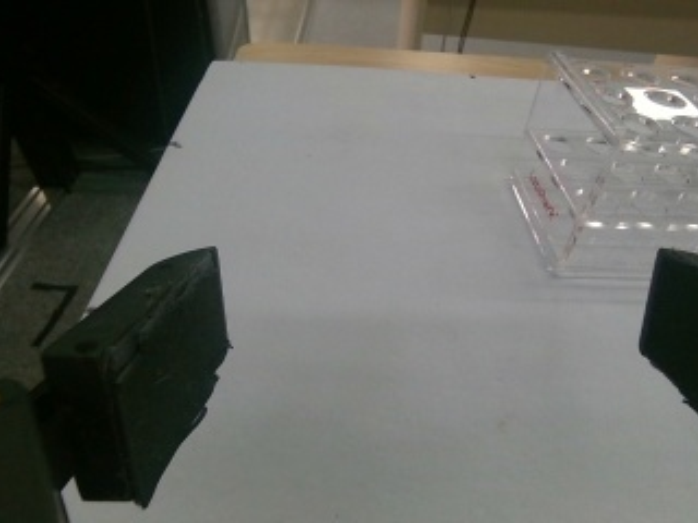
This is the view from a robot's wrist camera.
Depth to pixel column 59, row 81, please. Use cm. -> around 122.5 centimeters
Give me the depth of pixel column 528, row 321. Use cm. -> around 19.3 centimeters
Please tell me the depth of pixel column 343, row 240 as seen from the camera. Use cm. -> around 22.6 centimeters
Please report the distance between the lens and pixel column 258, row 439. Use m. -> around 0.154 meters
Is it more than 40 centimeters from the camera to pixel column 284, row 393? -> no
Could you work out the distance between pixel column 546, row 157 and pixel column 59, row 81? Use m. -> around 1.348 meters
